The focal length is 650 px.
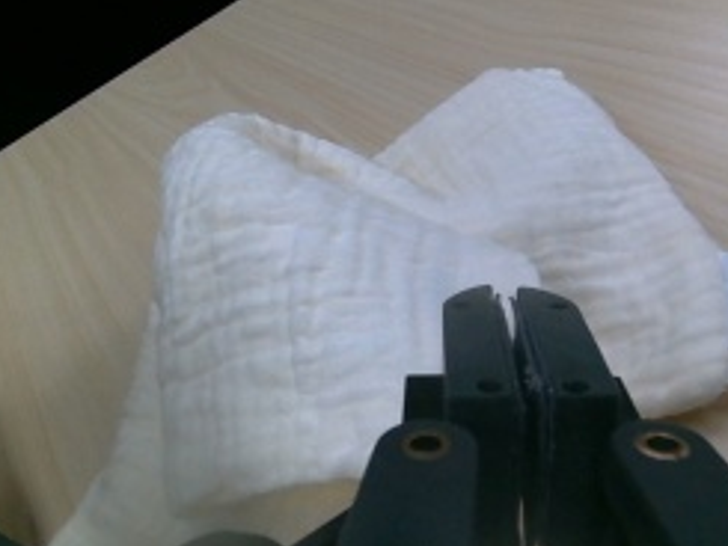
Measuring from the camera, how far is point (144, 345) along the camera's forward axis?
0.249 m

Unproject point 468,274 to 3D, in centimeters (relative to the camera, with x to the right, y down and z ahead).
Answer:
(2.6, 0.0, 15.6)

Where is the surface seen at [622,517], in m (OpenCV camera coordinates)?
(0.026, 0.025, 0.062)

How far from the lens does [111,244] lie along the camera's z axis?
0.321 meters

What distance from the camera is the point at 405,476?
0.063 m

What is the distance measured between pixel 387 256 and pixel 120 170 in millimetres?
262

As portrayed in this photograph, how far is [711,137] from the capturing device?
20.5 centimetres

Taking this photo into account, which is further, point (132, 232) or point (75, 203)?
point (75, 203)

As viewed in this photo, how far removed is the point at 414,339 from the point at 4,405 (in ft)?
0.645

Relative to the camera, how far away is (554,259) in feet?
0.552

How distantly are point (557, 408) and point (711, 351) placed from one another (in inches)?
3.47

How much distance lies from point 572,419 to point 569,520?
12 mm

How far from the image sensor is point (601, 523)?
72 mm

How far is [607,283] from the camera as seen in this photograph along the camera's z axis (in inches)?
6.31

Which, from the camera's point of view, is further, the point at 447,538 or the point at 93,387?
the point at 93,387

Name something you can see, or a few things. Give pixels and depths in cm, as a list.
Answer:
- cloth [295, 316]: 14.8 cm

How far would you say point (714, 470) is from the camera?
0.060 metres

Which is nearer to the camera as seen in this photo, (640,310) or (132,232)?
(640,310)
